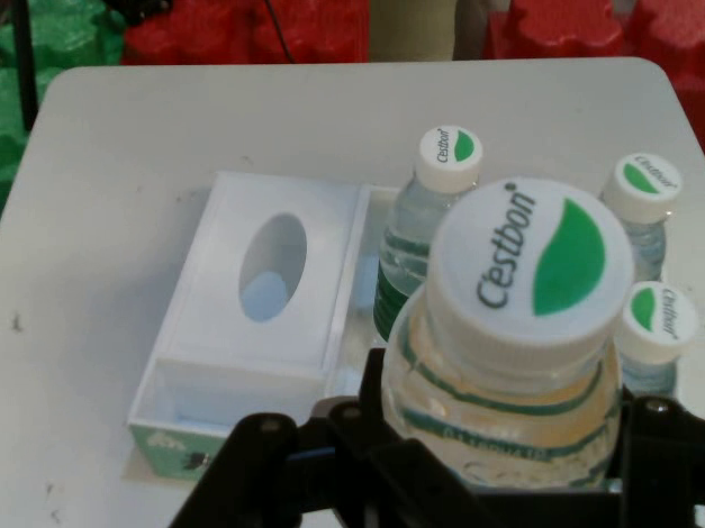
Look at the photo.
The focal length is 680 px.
The spot at (532, 258) lies at roughly 11.6cm from the camera.
From the camera's viewpoint, the closer of the spot at (150, 126) and the spot at (124, 38) is the spot at (150, 126).
A string stretched from the spot at (124, 38) to the spot at (534, 42) would measure 46.7cm.
Comparing how far the spot at (410, 83) and the spot at (534, 42) are from the camera, the nearer is the spot at (410, 83).
The camera sees the spot at (322, 452) at a depth of 13.2cm.
The camera is separated from the spot at (312, 99) by 63.8cm.
The distance separating the spot at (312, 99) and the spot at (532, 258) is roughly 54.8cm.
